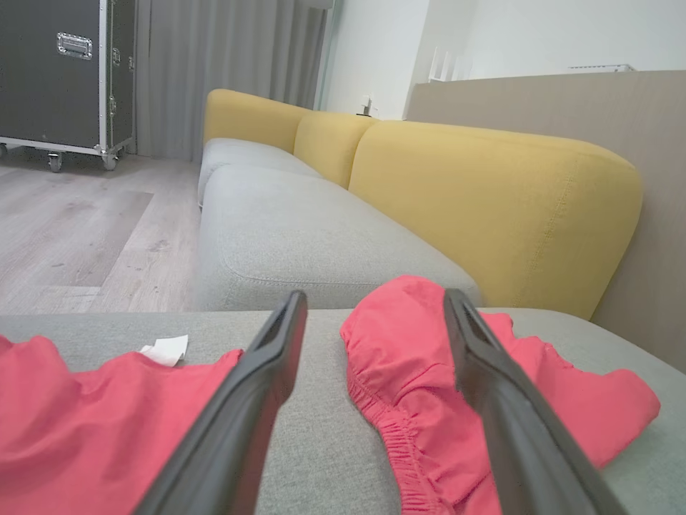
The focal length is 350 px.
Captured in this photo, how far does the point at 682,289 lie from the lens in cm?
67.9

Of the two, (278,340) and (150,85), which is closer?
(278,340)

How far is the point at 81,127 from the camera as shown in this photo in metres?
2.055

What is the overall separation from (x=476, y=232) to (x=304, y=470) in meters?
0.751

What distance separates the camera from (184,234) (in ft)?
5.208

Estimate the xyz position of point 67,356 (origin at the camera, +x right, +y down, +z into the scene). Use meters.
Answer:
(-0.209, 0.076, 0.274)

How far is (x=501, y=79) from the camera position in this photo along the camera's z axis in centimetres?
124.3

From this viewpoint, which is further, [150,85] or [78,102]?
[150,85]

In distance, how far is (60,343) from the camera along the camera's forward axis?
0.954 feet

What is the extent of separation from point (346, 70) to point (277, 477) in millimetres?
2894

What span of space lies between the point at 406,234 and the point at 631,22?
41.05 inches

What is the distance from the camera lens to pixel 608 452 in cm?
23.4

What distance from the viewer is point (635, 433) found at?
9.97 inches

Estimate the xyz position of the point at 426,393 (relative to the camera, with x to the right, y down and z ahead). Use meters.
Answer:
(0.057, 0.092, 0.229)

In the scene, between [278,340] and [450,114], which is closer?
[278,340]

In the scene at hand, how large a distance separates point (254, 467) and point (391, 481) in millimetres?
179

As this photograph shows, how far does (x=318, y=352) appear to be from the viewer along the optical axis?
32.5 cm

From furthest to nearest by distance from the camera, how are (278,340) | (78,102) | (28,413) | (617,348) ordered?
(78,102) > (617,348) > (28,413) > (278,340)

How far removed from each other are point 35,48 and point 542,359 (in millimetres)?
2606

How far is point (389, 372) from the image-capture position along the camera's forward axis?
9.71 inches

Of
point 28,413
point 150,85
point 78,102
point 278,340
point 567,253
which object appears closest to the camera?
point 278,340

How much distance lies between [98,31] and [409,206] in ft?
6.442

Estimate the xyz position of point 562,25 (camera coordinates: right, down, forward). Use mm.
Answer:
(852, -908, 1300)
